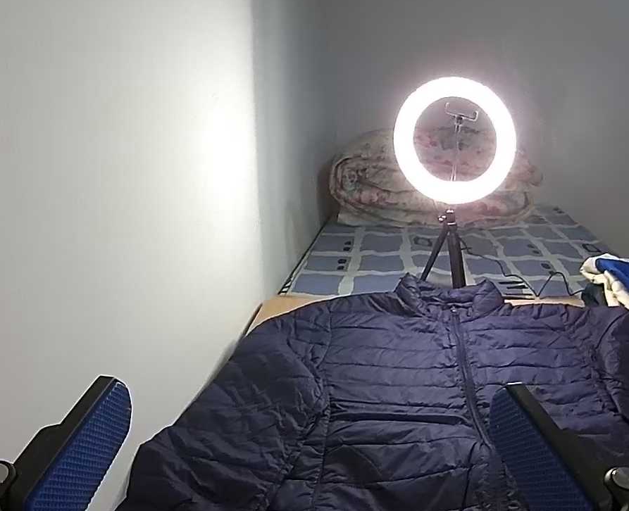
Need depth of the small black tripod at column 455, row 253 from the camera. Around 35.1 inches.
which one is more distant the spot at pixel column 153, row 450 or the spot at pixel column 417, row 135 The spot at pixel column 417, row 135.
What's the distance between the spot at pixel column 527, row 209 and the spot at pixel column 472, row 382? Around 38.2 inches.
distance from the spot at pixel column 153, row 136 to the small black tripod at column 455, row 253? Around 25.6 inches.
Need to know the nearer one: the spot at pixel column 527, row 209 or the spot at pixel column 472, row 382. The spot at pixel column 472, row 382.
Tell which is farther away: the spot at pixel column 200, row 1 or the spot at pixel column 354, row 478. The spot at pixel column 200, row 1.
Tell me the distance from the camera to the spot at pixel column 153, row 136. Around 19.3 inches.
Distance between the spot at pixel column 153, row 450 and the spot at pixel column 200, row 1 please Around 24.7 inches.
